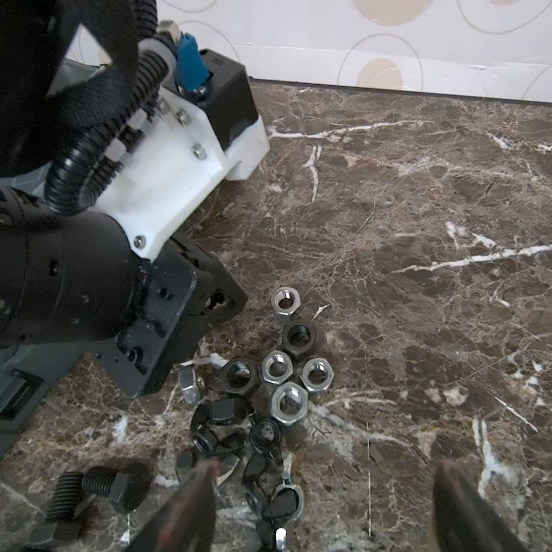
Hey, if I nudge the gripper 10 inches forward, are the fingertips going to end up short of the black nut near (299, 335)? -> No
Does steering the gripper right carry it away from the black nut near (299, 335)? -> Yes
